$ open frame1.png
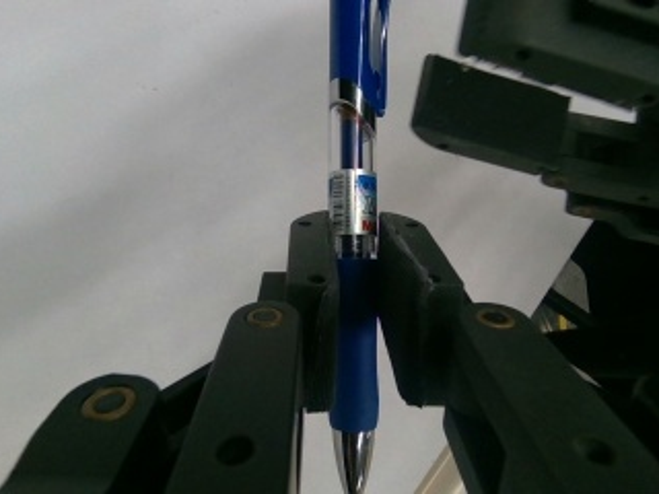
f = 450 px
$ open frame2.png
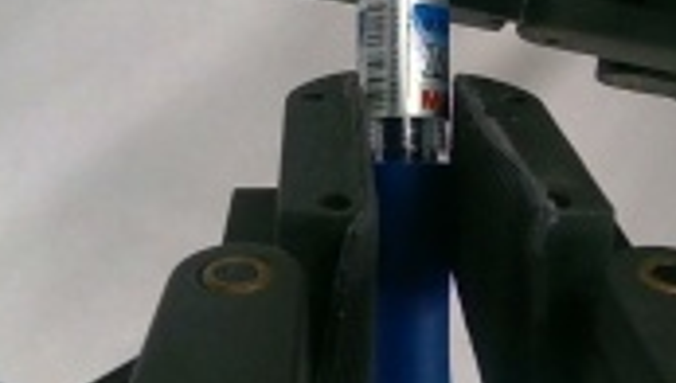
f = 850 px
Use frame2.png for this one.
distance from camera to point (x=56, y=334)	171 millimetres
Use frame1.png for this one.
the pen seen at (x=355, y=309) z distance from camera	97 millimetres
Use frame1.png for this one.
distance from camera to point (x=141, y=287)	156 millimetres
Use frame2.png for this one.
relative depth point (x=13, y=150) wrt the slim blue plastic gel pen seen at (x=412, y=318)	69 millimetres
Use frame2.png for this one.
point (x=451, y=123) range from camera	100 millimetres
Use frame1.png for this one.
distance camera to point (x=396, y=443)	218 millimetres
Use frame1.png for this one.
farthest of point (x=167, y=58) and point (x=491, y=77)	point (x=167, y=58)
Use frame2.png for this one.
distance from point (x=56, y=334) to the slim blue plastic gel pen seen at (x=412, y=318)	98 millimetres
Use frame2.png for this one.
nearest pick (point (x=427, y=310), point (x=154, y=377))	point (x=154, y=377)
